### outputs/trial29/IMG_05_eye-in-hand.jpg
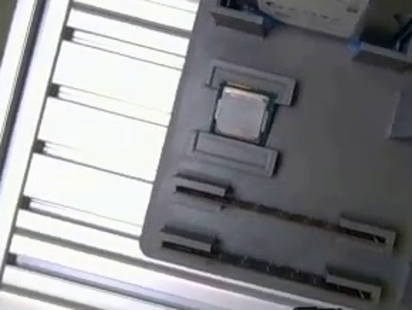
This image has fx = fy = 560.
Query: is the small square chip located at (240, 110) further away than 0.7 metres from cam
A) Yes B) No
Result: B
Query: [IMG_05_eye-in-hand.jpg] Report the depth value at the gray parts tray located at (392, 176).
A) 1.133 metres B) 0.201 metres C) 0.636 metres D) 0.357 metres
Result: D
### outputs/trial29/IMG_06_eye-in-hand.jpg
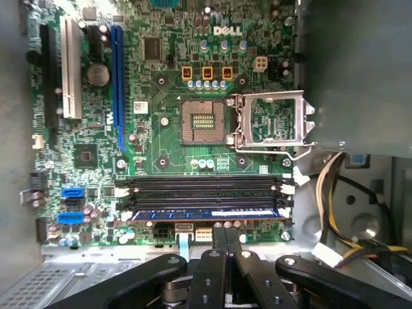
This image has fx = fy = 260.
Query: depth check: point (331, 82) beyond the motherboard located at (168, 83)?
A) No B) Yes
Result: A
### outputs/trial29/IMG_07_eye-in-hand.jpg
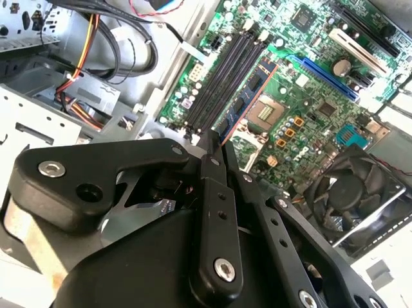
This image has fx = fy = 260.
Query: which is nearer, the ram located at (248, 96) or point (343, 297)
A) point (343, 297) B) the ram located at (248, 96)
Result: A
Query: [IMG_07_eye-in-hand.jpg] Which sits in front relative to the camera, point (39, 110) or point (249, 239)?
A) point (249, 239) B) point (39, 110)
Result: A
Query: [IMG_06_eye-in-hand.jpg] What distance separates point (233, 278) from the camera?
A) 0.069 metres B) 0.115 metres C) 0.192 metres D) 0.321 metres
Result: B
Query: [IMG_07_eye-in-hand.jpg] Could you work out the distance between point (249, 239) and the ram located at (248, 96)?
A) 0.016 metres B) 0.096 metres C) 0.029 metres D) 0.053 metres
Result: B
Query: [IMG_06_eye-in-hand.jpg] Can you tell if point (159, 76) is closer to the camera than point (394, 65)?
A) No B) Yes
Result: A
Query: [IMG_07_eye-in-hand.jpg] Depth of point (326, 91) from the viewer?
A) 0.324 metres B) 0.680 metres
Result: A
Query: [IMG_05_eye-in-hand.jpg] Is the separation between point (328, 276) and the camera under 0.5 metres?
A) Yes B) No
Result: A
